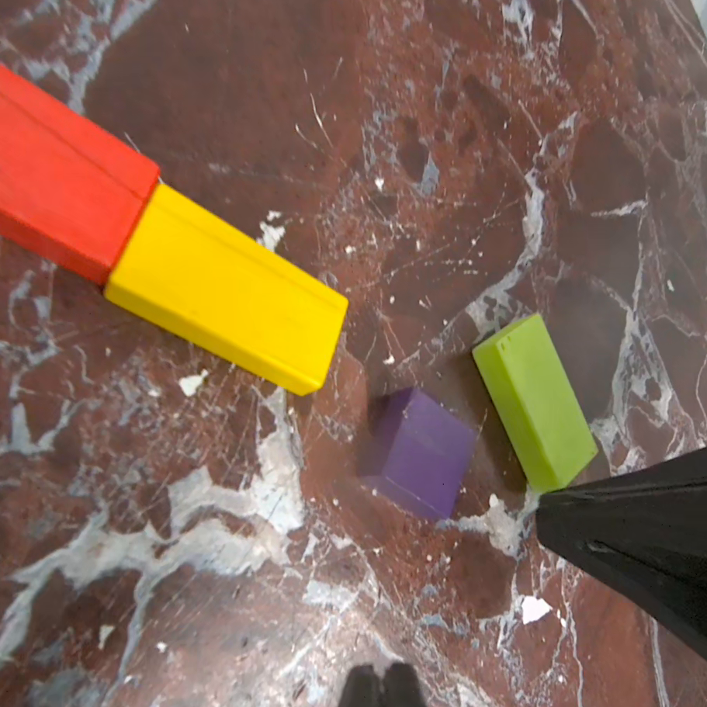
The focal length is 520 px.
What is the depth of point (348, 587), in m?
0.16
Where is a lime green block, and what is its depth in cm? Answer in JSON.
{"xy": [518, 361], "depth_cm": 19.8}
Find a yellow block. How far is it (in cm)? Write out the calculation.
Location: (197, 279)
Endpoints: (130, 239), (334, 347)
Apparent span = sqrt((334 - 130)^2 + (347 - 239)^2) = 231 px
True span ≈ 5.9 cm
Depth = focal length * true span / apparent span = 520 * 5.9 / 231 = 13.3 cm
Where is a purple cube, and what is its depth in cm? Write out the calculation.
Location: (414, 464)
Endpoints: (400, 504), (441, 406)
Apparent span = sqrt((441 - 400)^2 + (504 - 406)^2) = 106 px
True span ≈ 3.2 cm
Depth = focal length * true span / apparent span = 520 * 3.2 / 106 = 15.7 cm
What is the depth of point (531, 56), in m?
0.26
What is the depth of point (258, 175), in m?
0.17
